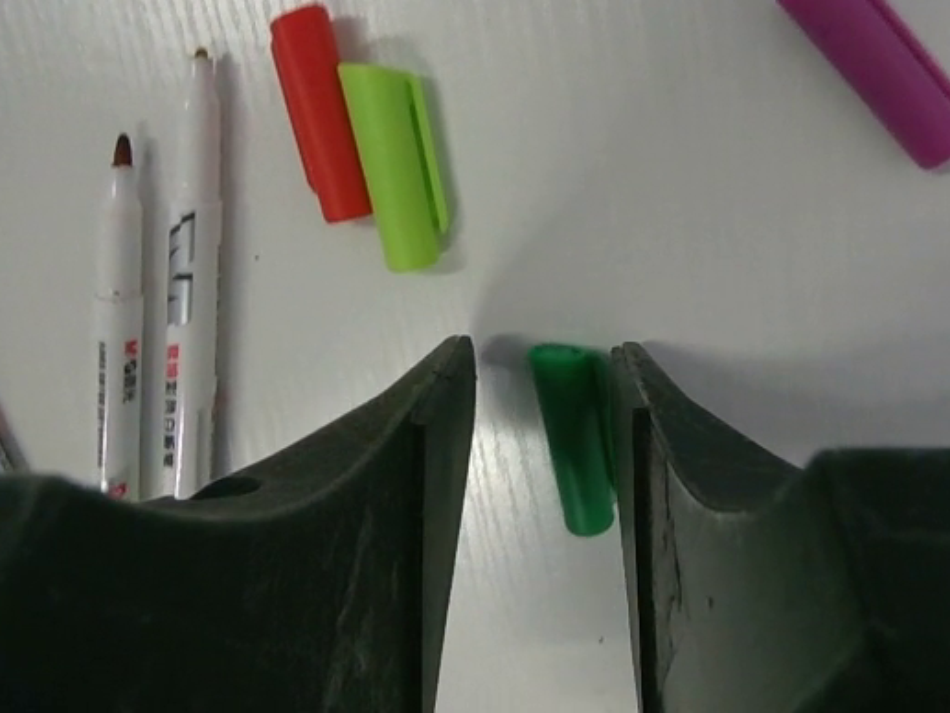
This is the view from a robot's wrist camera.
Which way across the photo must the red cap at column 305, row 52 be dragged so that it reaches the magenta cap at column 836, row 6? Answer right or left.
right
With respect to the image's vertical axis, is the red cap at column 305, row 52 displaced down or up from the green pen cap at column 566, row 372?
up
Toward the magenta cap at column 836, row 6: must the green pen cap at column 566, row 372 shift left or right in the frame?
right
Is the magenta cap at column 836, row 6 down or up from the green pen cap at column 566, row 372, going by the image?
up
